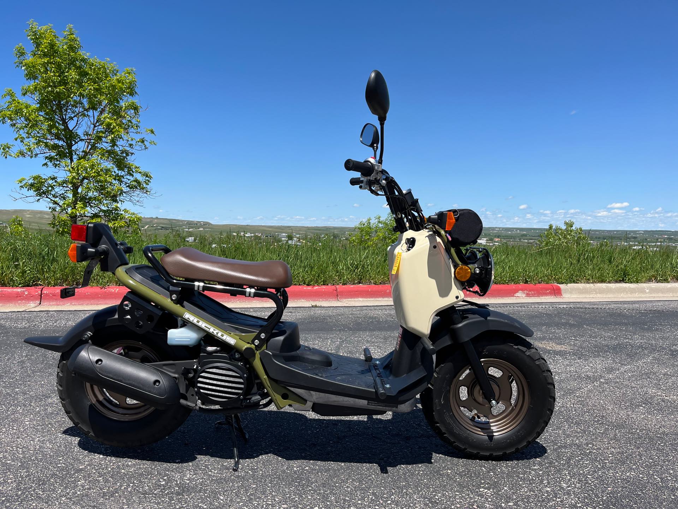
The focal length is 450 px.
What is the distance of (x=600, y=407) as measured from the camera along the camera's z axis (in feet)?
10.7

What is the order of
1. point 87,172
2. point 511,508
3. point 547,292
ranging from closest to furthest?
point 511,508, point 547,292, point 87,172

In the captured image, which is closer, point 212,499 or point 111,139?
point 212,499

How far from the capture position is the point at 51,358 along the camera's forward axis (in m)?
4.17

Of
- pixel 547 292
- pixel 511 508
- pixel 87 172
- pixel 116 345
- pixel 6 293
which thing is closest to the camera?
pixel 511 508

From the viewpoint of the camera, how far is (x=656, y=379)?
12.6 feet

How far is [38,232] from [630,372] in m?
9.84

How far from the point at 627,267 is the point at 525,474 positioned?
24.3 ft

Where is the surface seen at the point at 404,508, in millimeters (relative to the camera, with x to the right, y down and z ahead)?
(303, 1165, 2078)

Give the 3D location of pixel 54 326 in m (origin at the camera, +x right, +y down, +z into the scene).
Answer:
(-3.25, 0.82, 5.16)

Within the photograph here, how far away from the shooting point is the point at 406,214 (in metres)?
2.58

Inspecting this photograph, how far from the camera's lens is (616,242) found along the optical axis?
9602mm

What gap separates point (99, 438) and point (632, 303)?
24.6ft

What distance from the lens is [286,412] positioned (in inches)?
125

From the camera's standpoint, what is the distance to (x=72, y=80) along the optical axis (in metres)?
16.8

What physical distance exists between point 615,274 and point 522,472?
23.3 ft

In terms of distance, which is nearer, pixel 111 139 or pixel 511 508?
pixel 511 508

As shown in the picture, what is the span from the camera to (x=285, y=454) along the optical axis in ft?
8.41

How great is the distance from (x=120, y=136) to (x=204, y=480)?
1840 cm

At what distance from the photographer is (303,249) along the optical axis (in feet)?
27.2

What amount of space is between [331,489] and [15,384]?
2810mm

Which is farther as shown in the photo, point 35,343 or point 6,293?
point 6,293

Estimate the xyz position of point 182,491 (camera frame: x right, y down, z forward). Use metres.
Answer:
(-0.76, 1.14, 2.19)
